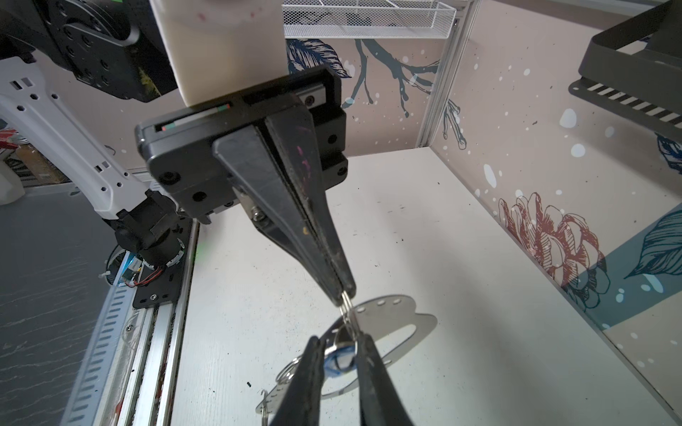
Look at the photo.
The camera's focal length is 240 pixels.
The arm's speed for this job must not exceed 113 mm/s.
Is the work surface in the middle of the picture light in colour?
Yes, it is.

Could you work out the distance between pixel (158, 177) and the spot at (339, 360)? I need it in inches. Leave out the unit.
4

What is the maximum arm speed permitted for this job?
113 mm/s

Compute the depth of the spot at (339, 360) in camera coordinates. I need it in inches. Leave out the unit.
4

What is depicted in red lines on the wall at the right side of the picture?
It is a drawing of a flower with many petals.

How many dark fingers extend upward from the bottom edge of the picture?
Two

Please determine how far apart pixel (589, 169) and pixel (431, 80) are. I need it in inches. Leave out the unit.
18

